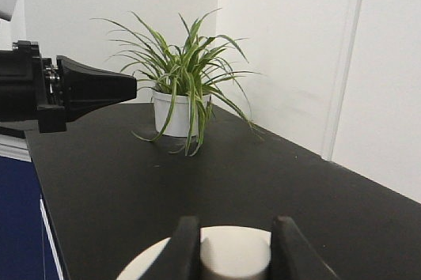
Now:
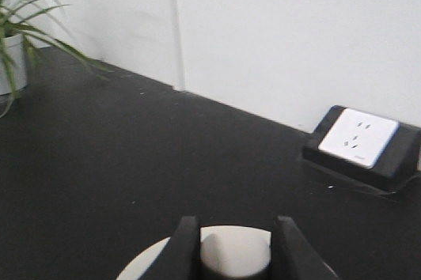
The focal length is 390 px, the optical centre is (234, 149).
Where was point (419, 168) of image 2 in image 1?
out of view
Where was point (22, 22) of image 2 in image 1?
[210, 84]
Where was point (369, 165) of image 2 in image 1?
out of view
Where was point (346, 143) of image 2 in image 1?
out of view
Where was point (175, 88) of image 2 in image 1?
[322, 158]
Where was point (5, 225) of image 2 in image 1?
hidden
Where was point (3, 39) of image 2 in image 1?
[202, 96]
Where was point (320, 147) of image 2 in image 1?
out of view
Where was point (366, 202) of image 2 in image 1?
out of view
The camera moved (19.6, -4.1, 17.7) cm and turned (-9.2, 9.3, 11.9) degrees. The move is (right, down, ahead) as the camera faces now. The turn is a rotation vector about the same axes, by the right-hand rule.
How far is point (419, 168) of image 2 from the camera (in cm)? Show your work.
Match in image 1: out of view, so can't triangulate
Depth by eye ≈ 58.5 cm
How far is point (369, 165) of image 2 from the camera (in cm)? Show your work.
Match in image 1: out of view, so can't triangulate
Depth by eye ≈ 54.4 cm
